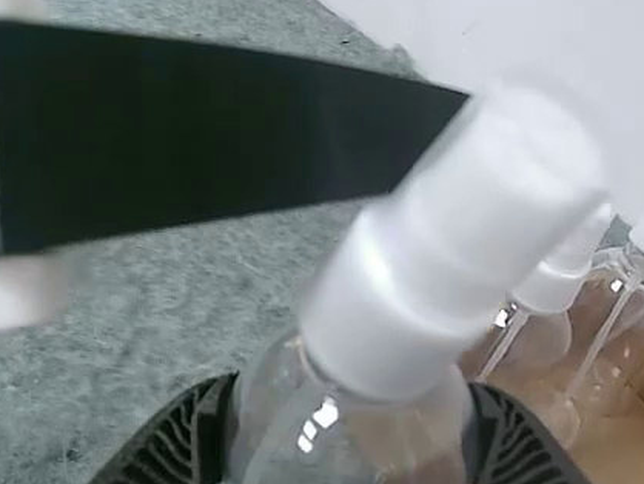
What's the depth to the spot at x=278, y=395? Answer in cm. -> Roughly 11.3 centimeters.
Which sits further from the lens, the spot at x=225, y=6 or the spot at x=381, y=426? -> The spot at x=225, y=6.
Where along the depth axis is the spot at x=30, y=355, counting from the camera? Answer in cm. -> Roughly 27.7 centimeters.
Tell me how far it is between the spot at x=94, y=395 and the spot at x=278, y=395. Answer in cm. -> Roughly 17.8 centimeters.
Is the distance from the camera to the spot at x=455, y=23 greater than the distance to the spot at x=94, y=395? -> Yes.
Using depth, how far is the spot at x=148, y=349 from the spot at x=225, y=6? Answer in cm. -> Roughly 46.1 centimeters.
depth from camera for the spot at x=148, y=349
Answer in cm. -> Roughly 28.8 centimeters.
